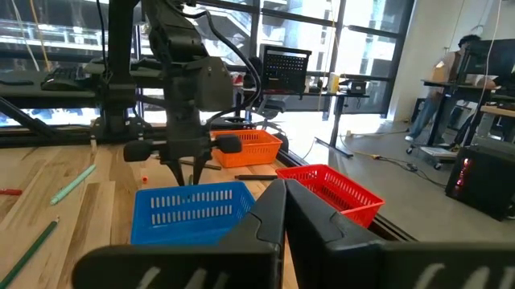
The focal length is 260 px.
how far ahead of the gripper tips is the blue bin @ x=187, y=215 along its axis 21.9 centimeters
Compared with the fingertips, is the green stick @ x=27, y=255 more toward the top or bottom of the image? bottom
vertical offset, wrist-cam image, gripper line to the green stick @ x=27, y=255 down by 16.5 centimeters
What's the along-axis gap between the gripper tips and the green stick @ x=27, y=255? 13.4 centimeters
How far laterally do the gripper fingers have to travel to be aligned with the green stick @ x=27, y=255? left by 27.8 centimeters
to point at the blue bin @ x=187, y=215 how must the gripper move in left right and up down left by 11.9 centimeters, then down by 17.0 centimeters
